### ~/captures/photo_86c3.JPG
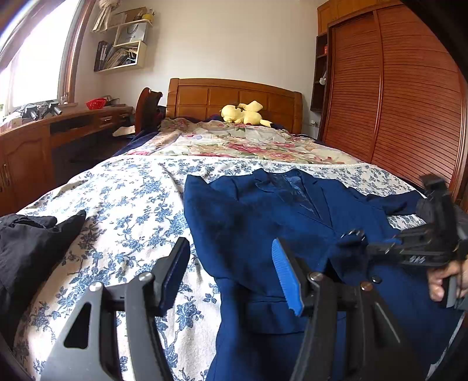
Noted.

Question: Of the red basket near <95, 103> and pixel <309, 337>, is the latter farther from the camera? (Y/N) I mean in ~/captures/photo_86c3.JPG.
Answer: N

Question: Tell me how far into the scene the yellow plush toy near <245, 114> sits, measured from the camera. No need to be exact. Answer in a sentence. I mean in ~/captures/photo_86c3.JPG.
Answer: Looking through the camera, the yellow plush toy near <245, 114> is about 160 centimetres away.

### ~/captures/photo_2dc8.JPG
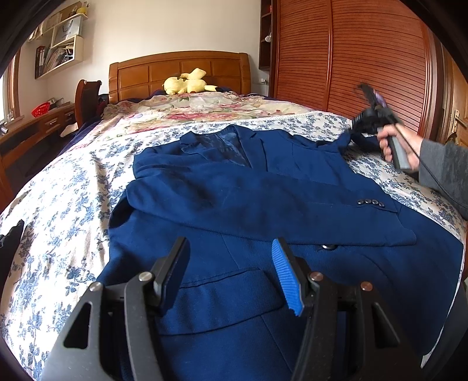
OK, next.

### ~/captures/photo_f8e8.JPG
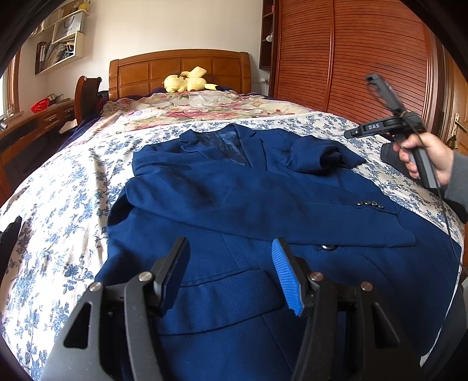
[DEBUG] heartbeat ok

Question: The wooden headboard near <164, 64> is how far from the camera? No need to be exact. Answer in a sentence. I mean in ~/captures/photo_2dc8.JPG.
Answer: The wooden headboard near <164, 64> is at a depth of 134 centimetres.

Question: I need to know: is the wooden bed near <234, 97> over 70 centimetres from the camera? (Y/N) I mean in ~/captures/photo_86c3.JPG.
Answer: Y

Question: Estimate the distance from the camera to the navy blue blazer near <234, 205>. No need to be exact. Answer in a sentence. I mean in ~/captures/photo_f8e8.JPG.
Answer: The z-distance from the camera to the navy blue blazer near <234, 205> is 24 centimetres.

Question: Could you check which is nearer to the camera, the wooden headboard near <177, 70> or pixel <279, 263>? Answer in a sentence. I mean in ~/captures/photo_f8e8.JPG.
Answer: For the wooden headboard near <177, 70> versus pixel <279, 263>, closer to the camera is pixel <279, 263>.

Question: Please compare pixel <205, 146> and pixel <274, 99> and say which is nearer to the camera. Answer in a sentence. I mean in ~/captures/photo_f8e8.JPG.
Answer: Measured from the camera, the closer of pixel <205, 146> and pixel <274, 99> is pixel <205, 146>.

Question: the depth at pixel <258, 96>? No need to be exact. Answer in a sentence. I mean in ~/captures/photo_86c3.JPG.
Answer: The depth of pixel <258, 96> is 172 centimetres.

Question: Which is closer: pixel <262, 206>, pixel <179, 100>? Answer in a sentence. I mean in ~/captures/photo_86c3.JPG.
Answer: Comparing pixel <262, 206> and pixel <179, 100>, the smaller distance from the camera belongs to pixel <262, 206>.

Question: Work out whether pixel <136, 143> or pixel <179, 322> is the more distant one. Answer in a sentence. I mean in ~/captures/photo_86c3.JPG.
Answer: Between pixel <179, 322> and pixel <136, 143>, the one that lies farther from the camera is pixel <136, 143>.

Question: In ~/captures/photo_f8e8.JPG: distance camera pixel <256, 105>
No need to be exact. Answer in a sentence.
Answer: The photo places pixel <256, 105> at a depth of 111 centimetres.

